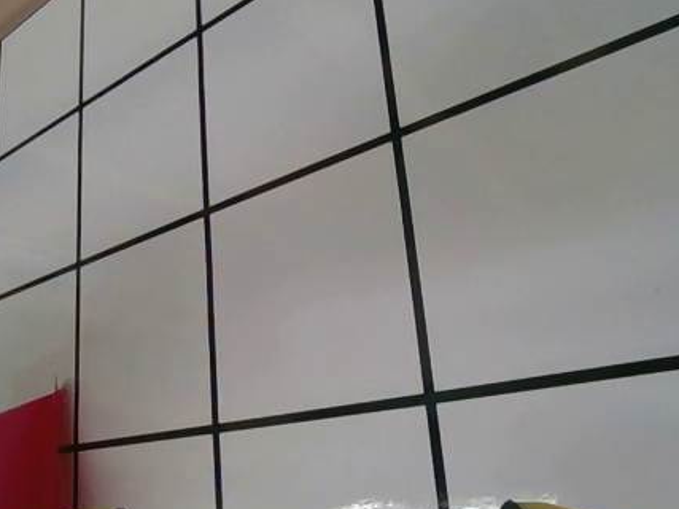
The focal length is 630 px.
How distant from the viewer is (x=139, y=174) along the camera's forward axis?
1.074 feet

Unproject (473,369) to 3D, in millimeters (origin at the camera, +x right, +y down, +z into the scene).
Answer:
(44, 38, 206)

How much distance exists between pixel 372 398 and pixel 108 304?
164mm

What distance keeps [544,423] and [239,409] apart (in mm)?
123

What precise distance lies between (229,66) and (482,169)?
5.73 inches

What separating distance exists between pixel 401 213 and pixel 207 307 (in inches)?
3.96

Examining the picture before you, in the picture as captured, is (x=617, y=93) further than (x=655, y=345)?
Yes

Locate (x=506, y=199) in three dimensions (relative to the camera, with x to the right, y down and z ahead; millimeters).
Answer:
(55, -18, 215)

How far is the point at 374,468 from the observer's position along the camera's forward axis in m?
0.217

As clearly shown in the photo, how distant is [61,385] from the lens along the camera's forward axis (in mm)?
326

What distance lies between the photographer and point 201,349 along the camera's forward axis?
0.275m

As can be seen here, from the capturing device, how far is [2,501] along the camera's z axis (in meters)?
0.299

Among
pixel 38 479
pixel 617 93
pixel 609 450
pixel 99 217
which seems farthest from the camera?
pixel 99 217

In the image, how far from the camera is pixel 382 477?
21.4 centimetres

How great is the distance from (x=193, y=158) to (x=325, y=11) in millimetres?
91

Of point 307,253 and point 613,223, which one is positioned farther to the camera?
point 307,253

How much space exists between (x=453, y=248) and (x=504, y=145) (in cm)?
3.9

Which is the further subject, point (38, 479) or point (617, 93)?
point (38, 479)

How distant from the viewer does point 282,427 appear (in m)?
0.242

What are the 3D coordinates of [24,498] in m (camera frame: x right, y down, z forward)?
(-0.161, 0.124, 0.301)

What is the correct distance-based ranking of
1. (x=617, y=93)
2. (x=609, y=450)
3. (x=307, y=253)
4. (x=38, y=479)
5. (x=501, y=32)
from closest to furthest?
(x=609, y=450) → (x=617, y=93) → (x=501, y=32) → (x=307, y=253) → (x=38, y=479)

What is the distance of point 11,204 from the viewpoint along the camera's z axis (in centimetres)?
39.6

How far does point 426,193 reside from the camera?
0.232 m
